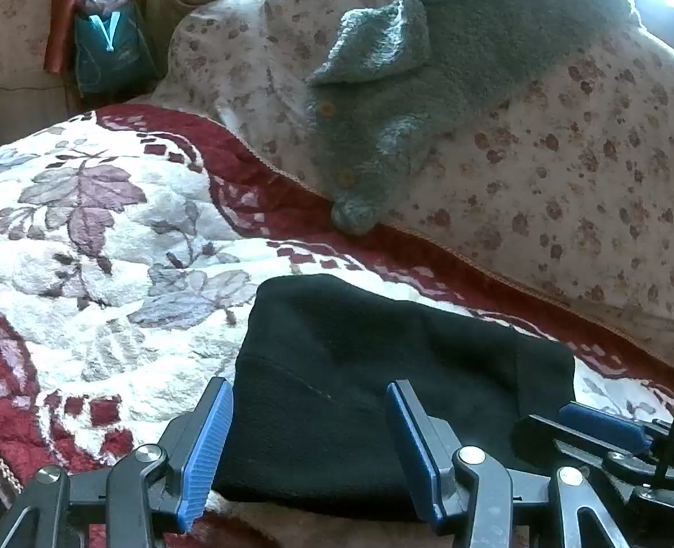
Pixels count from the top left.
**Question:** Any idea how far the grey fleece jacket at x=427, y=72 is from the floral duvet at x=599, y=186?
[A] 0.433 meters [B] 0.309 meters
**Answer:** B

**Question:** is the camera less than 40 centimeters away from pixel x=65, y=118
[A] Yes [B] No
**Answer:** B

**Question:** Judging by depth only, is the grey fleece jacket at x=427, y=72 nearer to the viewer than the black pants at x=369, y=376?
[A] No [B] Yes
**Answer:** A

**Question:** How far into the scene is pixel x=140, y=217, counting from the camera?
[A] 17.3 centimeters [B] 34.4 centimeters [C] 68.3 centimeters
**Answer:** B

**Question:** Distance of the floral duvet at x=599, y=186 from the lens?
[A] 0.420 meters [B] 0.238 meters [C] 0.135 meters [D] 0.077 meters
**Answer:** A

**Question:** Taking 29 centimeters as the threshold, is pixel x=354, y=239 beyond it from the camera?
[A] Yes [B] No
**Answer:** A

